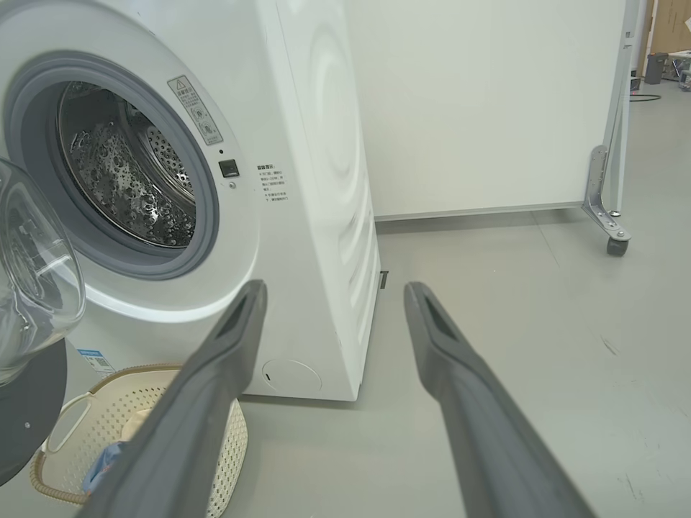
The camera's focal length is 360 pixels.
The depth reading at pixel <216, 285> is fifty-two centimetres.
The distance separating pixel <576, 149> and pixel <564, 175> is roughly seven centimetres.
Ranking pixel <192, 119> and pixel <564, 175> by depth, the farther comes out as pixel <564, 175>.
